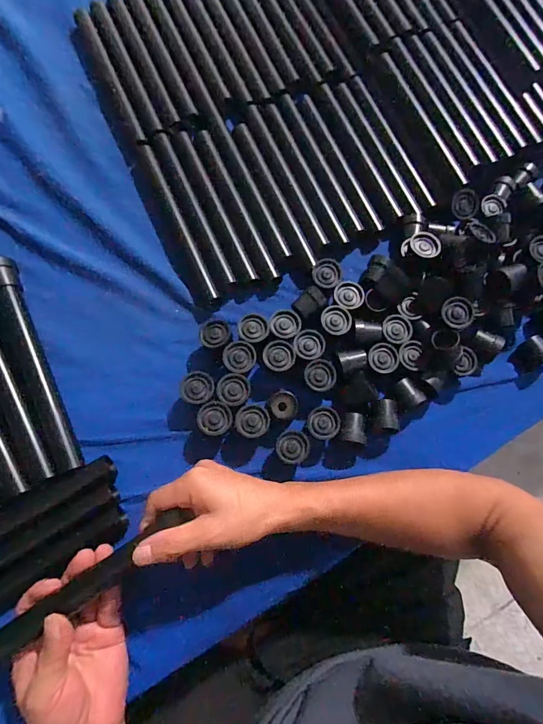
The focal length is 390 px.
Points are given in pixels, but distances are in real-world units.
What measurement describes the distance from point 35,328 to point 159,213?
0.196m

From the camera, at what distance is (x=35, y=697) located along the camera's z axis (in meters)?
0.293

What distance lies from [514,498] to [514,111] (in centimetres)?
50.2

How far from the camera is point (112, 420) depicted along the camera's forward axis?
1.396ft

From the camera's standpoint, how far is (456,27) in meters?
0.553

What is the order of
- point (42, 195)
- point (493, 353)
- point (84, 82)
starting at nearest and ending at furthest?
point (493, 353)
point (42, 195)
point (84, 82)

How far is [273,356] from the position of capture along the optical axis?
427 millimetres

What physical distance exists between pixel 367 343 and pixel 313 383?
0.079 metres

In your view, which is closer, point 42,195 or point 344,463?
point 344,463

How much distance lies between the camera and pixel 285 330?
43.5 centimetres

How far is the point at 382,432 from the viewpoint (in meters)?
0.421

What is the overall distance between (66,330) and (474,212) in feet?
1.633

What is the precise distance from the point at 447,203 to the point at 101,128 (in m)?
0.450

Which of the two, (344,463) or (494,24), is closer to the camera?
(344,463)

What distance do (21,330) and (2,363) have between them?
39 millimetres

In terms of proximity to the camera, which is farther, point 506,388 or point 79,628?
point 506,388

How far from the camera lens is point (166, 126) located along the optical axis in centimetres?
51.5

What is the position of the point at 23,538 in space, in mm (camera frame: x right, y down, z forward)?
(-234, 171, 378)

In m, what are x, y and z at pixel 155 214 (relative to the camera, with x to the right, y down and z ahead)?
(-0.140, -0.179, 0.498)

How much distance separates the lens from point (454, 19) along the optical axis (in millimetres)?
550

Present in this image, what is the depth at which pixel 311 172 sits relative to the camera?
507 mm

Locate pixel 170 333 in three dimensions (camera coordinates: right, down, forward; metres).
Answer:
(-0.115, -0.031, 0.461)

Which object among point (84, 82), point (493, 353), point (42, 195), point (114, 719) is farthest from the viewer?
point (84, 82)
